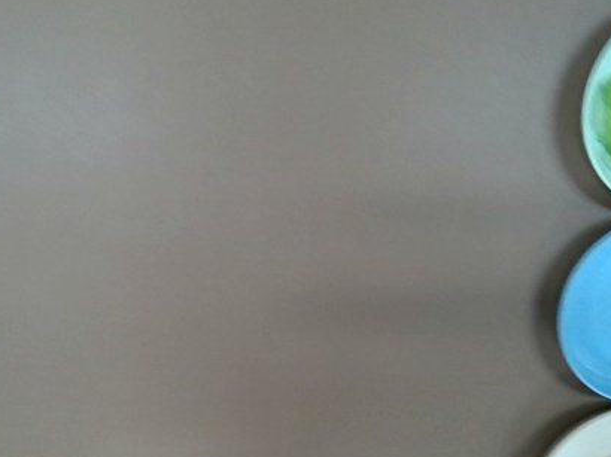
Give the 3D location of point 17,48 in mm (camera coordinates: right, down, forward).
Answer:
(-267, -167, 527)

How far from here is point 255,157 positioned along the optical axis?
565 mm

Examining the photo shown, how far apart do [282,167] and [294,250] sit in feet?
0.273

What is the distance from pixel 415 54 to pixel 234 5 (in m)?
0.174

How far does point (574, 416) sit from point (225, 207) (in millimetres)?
443

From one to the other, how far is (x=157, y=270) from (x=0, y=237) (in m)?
0.158

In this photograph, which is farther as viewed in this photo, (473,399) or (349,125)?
(473,399)

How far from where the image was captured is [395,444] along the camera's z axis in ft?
2.051

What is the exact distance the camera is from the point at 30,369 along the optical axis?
569 millimetres

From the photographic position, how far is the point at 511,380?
629 mm

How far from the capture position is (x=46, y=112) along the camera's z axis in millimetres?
537

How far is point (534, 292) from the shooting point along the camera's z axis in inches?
24.28

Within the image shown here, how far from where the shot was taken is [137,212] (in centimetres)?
55.9

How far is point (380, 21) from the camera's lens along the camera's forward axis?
56.2 cm

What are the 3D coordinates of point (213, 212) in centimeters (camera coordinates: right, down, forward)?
(-9.1, -1.6, 56.7)

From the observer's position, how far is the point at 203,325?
58.2cm

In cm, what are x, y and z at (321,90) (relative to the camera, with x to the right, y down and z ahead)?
(1.3, -13.0, 56.4)

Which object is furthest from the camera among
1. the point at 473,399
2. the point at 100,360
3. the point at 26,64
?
the point at 473,399

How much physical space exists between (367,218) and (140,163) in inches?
8.99

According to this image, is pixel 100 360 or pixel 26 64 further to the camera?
pixel 100 360

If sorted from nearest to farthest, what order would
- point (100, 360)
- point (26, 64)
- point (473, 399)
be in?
1. point (26, 64)
2. point (100, 360)
3. point (473, 399)

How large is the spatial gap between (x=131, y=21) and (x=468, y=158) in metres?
0.345

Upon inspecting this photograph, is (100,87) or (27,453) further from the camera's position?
(27,453)
